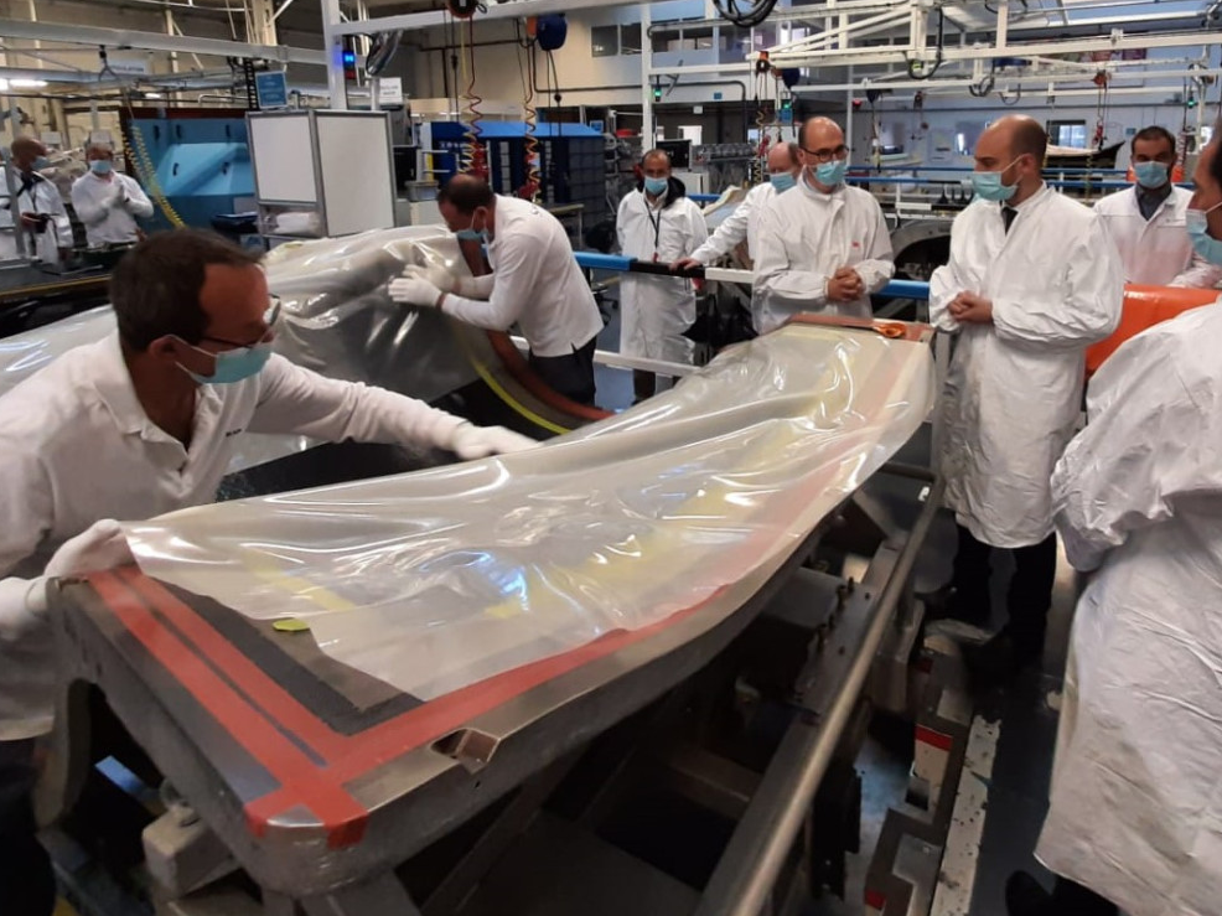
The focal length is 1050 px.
How far does the camera sit from the orange machine part (feet)? A rough figure will do. Number only.
Answer:
11
